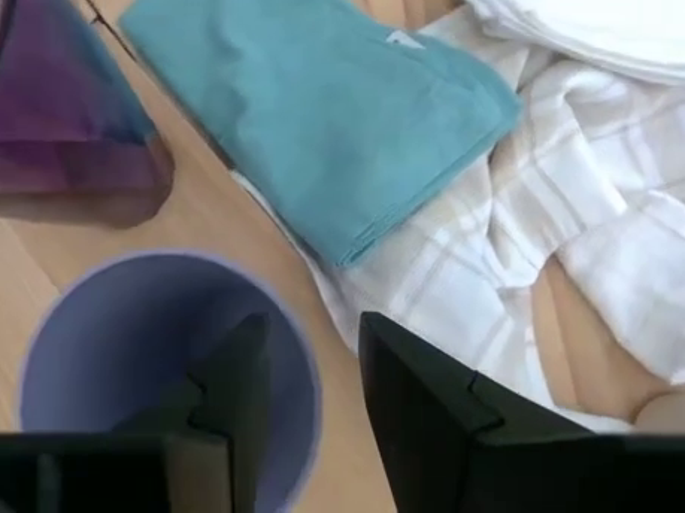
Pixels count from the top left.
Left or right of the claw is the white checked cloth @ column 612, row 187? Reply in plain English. The answer is right.
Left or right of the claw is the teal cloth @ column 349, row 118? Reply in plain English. The answer is right.
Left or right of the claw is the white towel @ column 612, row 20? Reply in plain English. The answer is right.
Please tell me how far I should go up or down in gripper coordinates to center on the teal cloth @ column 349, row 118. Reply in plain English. The gripper's vertical error to the teal cloth @ column 349, row 118, expressed in its own frame, is 3.0 cm up.
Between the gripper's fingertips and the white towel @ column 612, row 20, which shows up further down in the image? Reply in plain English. The gripper's fingertips are further down in the image.
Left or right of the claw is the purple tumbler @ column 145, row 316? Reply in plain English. The answer is left.
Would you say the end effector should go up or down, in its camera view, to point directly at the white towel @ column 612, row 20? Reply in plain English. Direction: up.
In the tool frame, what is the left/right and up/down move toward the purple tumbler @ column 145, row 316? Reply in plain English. Move the gripper 5.4 cm to the left and 2.2 cm down.
